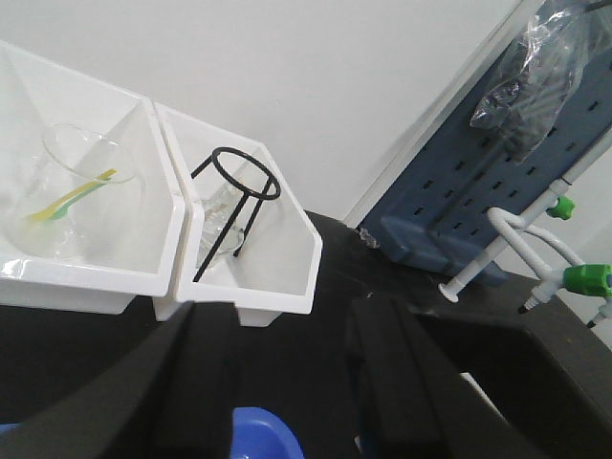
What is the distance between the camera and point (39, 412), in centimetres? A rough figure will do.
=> About 31 cm.
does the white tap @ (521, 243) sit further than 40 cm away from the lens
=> Yes.
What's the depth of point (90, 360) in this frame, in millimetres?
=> About 364 mm.
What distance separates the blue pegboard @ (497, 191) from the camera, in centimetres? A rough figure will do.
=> About 94 cm.
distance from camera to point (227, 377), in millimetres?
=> About 89 mm.
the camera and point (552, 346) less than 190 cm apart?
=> Yes.
